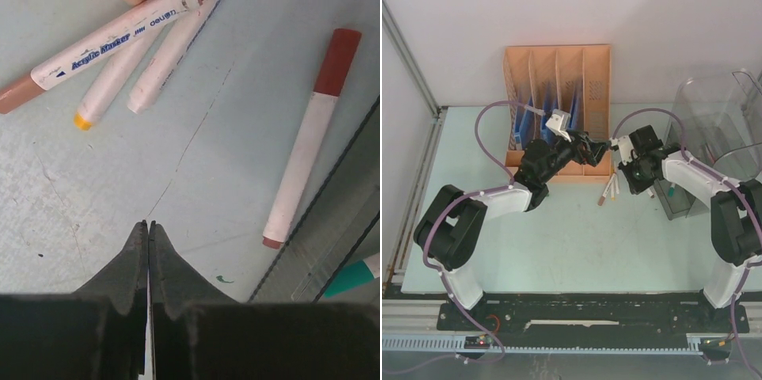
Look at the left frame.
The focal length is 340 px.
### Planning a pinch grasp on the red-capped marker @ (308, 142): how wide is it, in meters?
0.014 m.

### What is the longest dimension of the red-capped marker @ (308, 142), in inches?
5.0 in.

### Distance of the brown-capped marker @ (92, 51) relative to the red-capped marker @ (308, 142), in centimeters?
12.5 cm.

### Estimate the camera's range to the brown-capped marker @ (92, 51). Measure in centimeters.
16.0 cm.

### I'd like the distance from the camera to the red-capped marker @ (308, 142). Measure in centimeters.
19.0 cm.

